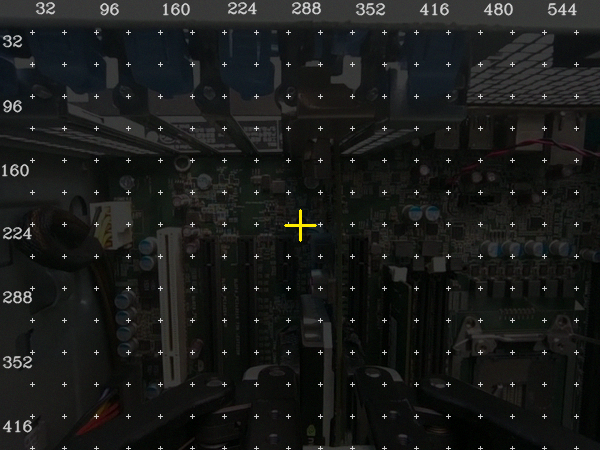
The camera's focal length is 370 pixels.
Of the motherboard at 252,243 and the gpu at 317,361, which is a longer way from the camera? motherboard
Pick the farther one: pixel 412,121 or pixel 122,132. pixel 122,132
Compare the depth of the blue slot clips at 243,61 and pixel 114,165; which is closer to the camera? blue slot clips at 243,61
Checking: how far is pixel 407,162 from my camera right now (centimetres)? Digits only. 20.1
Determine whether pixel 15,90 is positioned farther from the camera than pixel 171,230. No.
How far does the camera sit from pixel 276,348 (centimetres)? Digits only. 21.0
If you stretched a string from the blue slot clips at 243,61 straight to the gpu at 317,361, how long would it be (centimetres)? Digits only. 10.0
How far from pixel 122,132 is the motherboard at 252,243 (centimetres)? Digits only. 9.4
